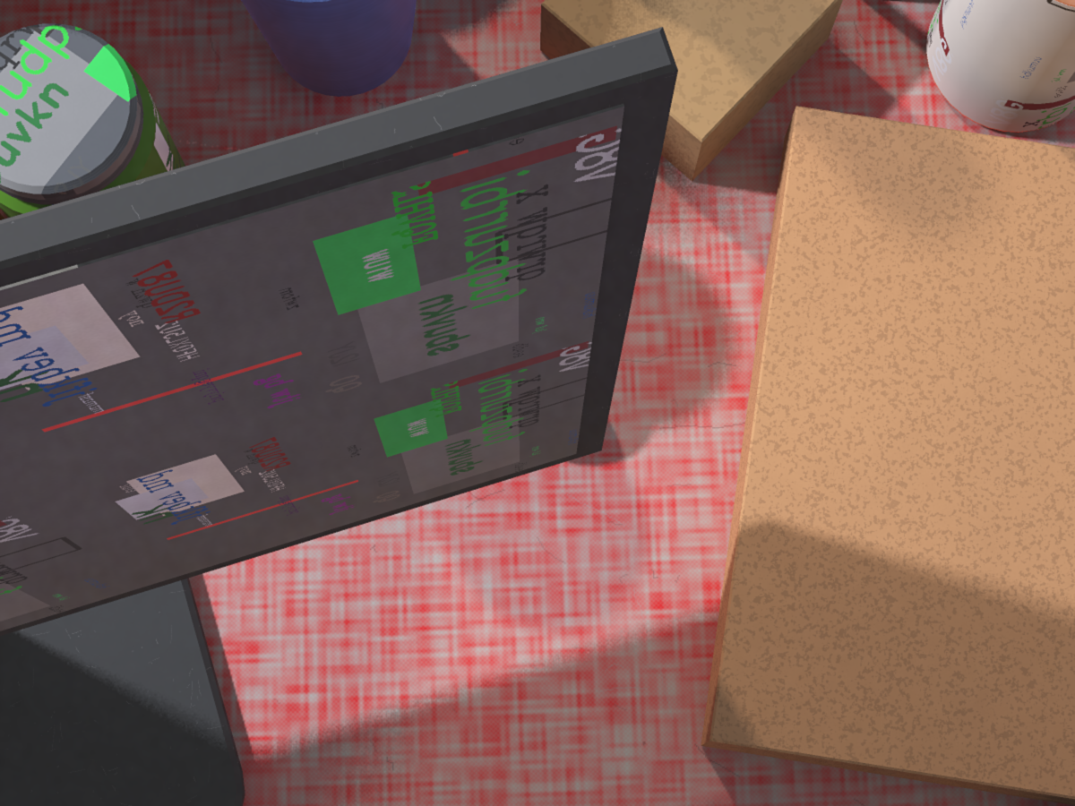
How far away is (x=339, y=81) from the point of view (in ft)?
2.441

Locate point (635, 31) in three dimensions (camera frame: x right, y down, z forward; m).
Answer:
(0.036, -0.135, 0.723)

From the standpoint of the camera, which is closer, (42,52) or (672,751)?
(42,52)

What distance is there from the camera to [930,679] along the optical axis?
68.1 cm

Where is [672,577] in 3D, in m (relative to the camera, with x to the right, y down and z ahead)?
(0.049, 0.064, 0.724)

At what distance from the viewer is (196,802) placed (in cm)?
69.5

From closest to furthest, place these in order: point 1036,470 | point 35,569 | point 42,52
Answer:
point 35,569 → point 42,52 → point 1036,470

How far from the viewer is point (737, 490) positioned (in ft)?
2.369

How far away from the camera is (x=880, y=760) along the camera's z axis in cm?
67.5

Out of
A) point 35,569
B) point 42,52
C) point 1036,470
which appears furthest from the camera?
point 1036,470

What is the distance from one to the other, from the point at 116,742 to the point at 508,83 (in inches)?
17.26

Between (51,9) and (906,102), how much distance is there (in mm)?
333

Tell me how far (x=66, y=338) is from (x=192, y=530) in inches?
7.97

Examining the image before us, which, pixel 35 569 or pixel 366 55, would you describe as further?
pixel 366 55

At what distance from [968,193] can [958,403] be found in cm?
7.8

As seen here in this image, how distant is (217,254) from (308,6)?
1.093 ft

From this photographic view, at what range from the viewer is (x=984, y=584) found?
68.9 cm

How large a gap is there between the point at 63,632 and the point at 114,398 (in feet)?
1.068

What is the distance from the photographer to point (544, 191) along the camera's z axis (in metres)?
0.362

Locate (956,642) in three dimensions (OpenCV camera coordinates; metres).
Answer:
(0.145, 0.083, 0.684)

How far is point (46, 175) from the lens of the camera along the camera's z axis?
63.8 cm

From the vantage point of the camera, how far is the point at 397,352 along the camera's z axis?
0.439 m
